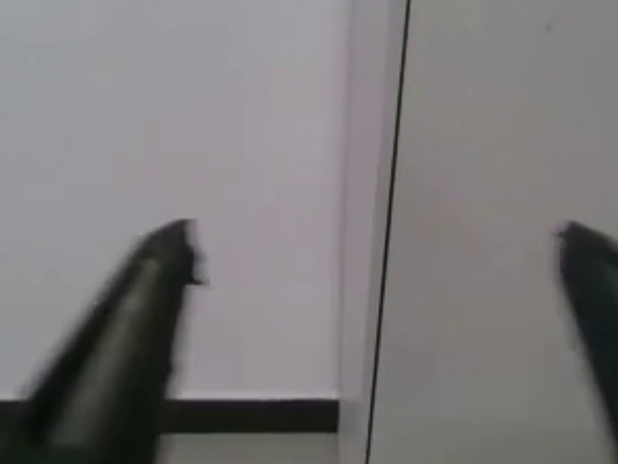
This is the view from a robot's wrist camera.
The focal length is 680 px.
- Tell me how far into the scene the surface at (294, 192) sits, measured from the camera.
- 65.3 centimeters.
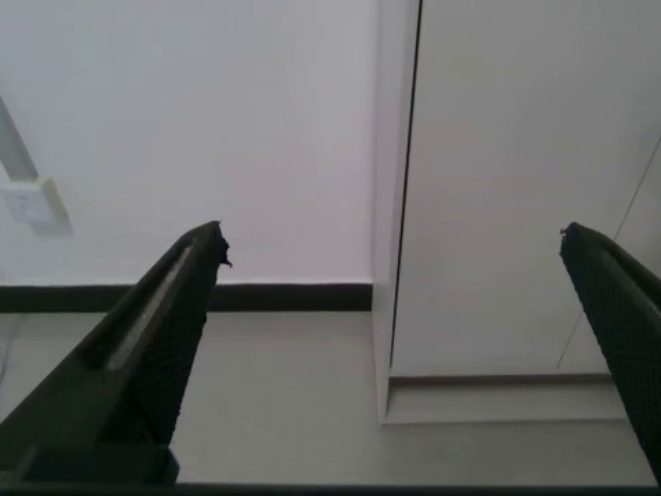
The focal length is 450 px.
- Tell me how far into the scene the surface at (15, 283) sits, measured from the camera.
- 73.6 centimeters.
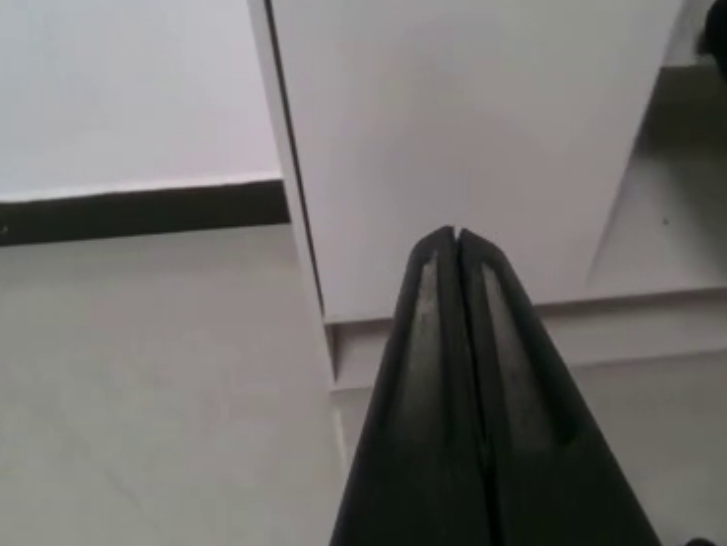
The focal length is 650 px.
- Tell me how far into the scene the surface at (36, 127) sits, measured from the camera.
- 59.9 centimeters.
